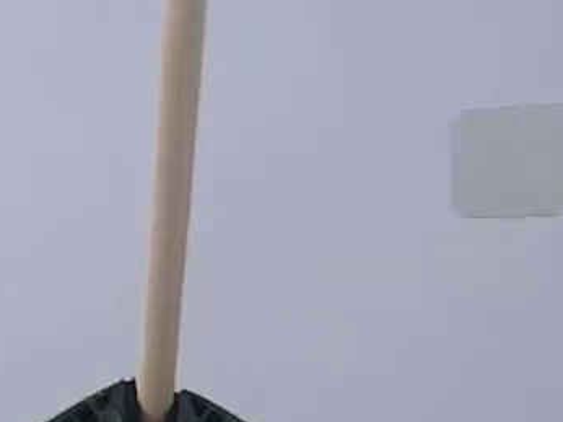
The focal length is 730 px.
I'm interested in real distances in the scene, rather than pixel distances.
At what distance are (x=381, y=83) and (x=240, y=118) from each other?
0.084 m

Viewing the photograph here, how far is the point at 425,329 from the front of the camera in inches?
16.75

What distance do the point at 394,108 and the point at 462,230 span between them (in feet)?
0.255

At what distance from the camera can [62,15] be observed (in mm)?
470

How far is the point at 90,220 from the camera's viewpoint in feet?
1.566

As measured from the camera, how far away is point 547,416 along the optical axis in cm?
40.8

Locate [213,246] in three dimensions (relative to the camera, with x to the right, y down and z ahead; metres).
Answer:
(-0.042, 0.022, 0.455)

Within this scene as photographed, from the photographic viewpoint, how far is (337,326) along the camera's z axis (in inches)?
17.25

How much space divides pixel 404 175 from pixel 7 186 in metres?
0.264

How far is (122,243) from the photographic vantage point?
1.553 feet

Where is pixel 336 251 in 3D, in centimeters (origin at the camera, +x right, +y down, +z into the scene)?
(3.2, 2.4, 43.6)

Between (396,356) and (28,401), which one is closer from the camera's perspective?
(396,356)

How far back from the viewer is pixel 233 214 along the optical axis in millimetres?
450

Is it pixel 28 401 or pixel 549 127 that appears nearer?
pixel 549 127

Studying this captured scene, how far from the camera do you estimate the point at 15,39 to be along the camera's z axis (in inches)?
18.84

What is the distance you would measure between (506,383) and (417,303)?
0.063m

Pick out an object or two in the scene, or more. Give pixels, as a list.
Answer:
- single wooden chopstick (179, 113)
